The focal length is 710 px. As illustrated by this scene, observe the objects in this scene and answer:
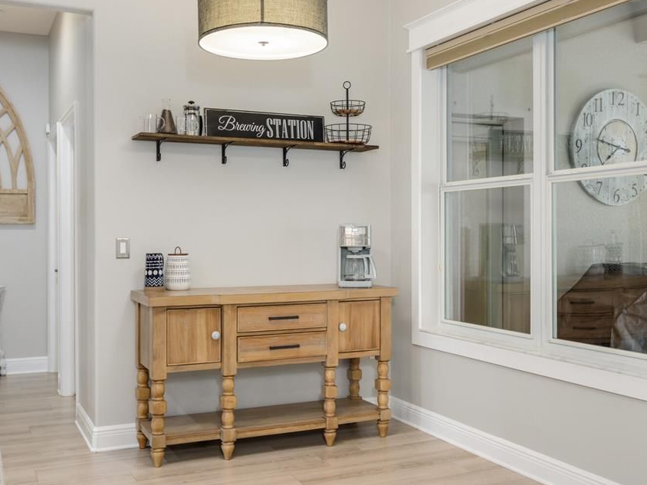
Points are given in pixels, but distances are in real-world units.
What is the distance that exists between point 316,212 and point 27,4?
1977 mm

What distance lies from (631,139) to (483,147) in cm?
101

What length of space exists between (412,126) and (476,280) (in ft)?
3.35

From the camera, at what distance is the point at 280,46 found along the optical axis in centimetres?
295

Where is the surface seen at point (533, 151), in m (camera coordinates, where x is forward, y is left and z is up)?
(3.51, -1.03, 0.45)

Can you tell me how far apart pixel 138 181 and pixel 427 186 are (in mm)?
1674

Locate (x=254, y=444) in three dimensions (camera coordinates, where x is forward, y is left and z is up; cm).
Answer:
(391, 38, -112)

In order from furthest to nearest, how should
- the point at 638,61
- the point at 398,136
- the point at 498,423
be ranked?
the point at 398,136, the point at 498,423, the point at 638,61

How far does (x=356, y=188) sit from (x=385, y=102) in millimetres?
595

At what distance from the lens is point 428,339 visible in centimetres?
415

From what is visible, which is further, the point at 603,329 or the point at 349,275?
the point at 349,275

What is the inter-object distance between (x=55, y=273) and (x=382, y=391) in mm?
3141

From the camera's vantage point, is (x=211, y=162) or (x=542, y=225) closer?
(x=542, y=225)

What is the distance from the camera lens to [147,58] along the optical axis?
12.9ft

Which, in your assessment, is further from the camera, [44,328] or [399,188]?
[44,328]

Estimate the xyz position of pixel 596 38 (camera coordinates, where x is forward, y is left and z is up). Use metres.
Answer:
(3.17, -1.20, 0.90)

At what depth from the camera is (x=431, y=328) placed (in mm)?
4231

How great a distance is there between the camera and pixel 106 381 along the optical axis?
12.6ft

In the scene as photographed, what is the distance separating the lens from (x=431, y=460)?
3.66 metres

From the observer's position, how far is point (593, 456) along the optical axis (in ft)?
10.1

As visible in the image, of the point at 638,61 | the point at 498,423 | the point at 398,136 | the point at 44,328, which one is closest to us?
the point at 638,61

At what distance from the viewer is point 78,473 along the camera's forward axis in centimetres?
344

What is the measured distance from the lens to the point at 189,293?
365 cm
